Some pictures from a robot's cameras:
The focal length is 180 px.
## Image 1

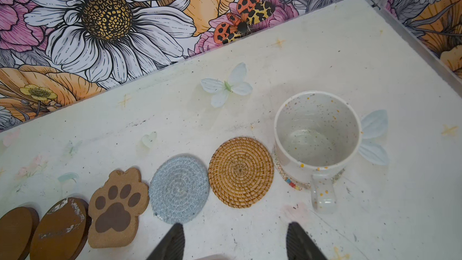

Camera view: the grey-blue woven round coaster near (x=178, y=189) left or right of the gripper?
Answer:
left
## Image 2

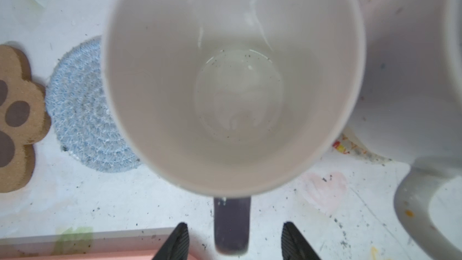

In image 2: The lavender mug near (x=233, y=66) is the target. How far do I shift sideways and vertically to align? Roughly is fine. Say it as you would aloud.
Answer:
zero centimetres left, six centimetres up
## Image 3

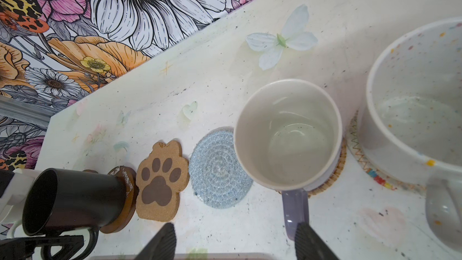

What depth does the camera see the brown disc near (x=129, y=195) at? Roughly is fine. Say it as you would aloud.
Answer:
thirty-two centimetres
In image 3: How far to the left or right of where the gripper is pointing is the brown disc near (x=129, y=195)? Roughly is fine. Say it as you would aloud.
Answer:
eighteen centimetres left
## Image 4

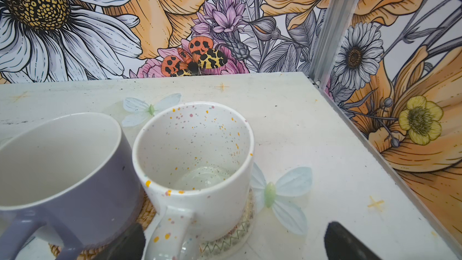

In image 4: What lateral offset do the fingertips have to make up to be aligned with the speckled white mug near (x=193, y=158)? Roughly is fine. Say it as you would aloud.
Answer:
five centimetres left
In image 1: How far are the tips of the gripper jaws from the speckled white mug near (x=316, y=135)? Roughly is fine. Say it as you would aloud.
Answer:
twenty-three centimetres
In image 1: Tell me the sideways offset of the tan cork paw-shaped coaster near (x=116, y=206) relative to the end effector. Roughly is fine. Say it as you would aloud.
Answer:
twenty-one centimetres left
